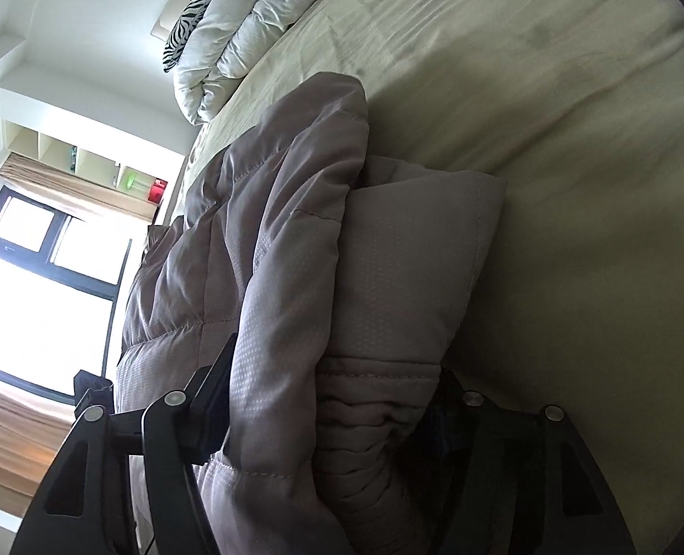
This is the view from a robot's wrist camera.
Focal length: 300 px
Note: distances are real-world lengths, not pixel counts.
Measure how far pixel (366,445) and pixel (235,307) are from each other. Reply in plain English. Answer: Just about 87 mm.
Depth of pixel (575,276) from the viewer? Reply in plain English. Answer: 74 mm from the camera.
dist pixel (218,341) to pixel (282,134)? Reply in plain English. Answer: 108 mm or so.
